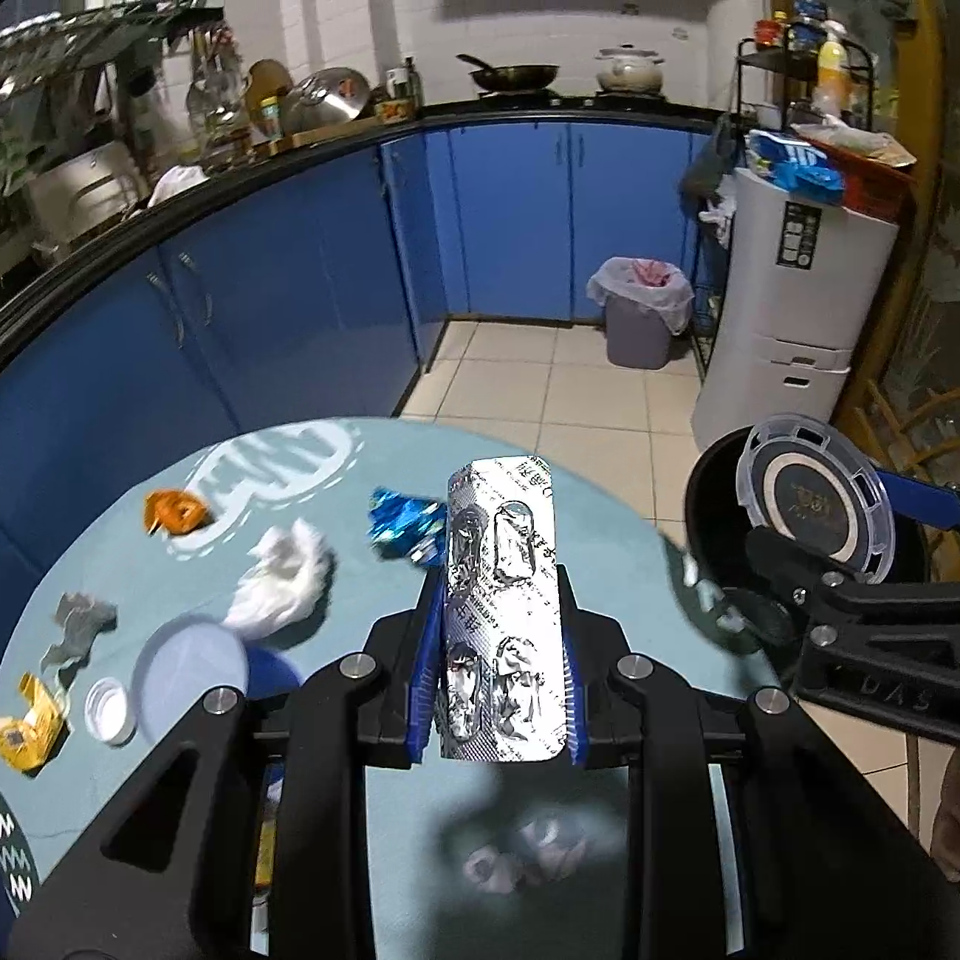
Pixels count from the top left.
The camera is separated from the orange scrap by 0.266 metres.
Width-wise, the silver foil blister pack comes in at 0.026 metres.
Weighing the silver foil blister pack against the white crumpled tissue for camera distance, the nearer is the silver foil blister pack.
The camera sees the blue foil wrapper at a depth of 0.240 metres.
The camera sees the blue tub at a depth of 0.151 metres.
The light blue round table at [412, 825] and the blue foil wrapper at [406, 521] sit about 0.155 metres from each other.
